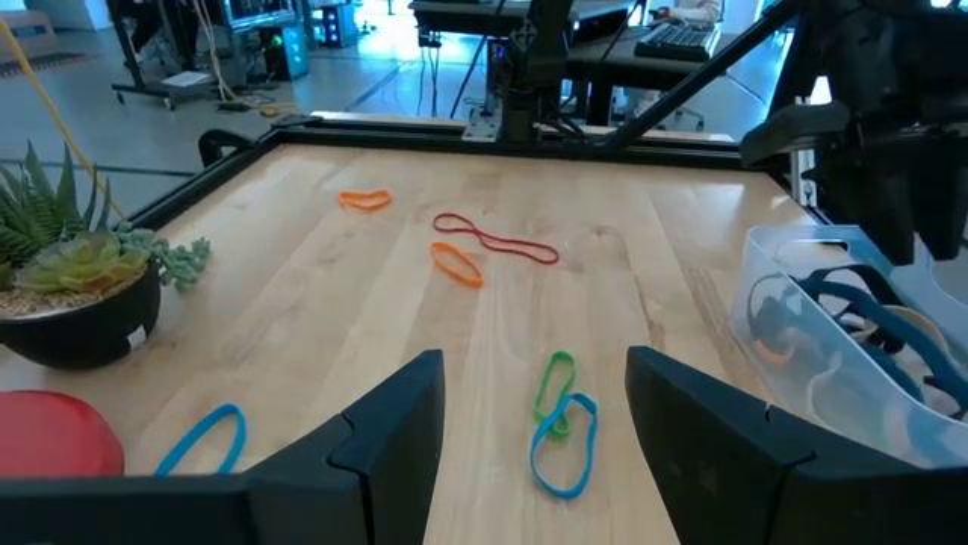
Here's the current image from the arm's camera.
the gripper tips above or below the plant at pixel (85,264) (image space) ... below
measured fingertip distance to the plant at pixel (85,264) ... 33 centimeters
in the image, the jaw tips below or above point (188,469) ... above
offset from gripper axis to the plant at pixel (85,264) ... left 27 centimeters, down 4 centimeters
